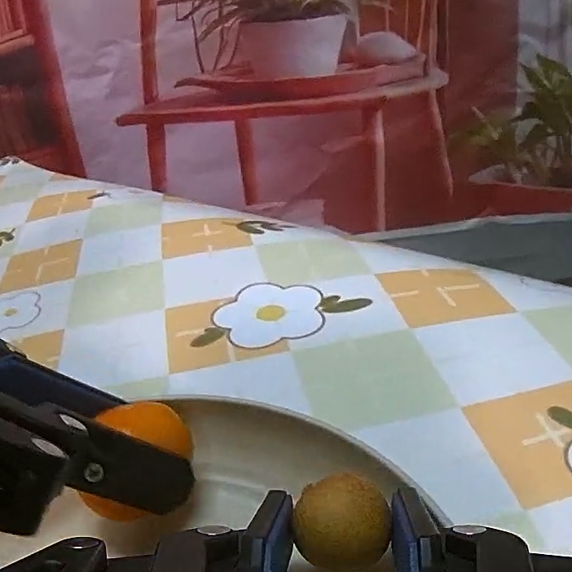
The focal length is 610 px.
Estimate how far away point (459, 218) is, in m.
0.949
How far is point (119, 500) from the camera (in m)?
0.153
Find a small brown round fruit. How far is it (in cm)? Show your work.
Pixel: (342, 521)
Endpoints: (341, 473), (341, 571)
Span in pixels = 571 - 473 = 98 px
Real span ≈ 2.2 cm
Distance from the camera = focal length * real span / span in pixels = 610 * 2.2 / 98 = 13.7 cm
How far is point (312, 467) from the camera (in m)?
0.191
